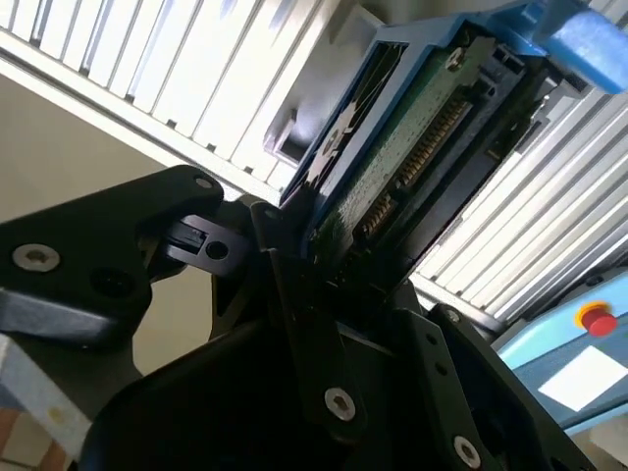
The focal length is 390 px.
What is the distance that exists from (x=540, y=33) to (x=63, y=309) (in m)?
0.103

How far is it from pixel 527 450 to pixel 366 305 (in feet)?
0.168

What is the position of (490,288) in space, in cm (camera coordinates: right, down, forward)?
(20.6, 6.4, 44.8)

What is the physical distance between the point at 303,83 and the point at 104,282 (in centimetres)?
29.9

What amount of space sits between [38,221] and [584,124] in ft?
1.382

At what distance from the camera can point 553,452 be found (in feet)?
0.268

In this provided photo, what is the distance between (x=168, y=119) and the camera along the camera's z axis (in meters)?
0.361

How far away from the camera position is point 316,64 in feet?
1.066

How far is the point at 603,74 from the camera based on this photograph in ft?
0.252

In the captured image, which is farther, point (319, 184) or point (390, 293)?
point (319, 184)

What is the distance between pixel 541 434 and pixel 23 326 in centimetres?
10.4

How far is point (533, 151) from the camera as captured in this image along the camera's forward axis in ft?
1.197

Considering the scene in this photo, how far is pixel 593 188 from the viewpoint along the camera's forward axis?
0.383m

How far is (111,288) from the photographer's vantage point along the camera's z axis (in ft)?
0.236

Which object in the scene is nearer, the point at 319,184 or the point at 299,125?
the point at 319,184

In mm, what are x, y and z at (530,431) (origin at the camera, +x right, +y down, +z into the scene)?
(49, 44, 86)

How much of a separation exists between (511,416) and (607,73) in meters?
0.078

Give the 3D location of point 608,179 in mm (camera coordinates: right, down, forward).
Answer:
(291, -53, 377)

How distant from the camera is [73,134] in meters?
0.371

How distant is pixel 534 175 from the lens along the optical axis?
1.236 ft

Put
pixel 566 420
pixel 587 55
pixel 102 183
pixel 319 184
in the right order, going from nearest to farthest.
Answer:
pixel 587 55, pixel 319 184, pixel 102 183, pixel 566 420

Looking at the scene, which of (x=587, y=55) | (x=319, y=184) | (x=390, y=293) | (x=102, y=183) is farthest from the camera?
(x=102, y=183)

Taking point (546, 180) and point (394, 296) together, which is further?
point (546, 180)
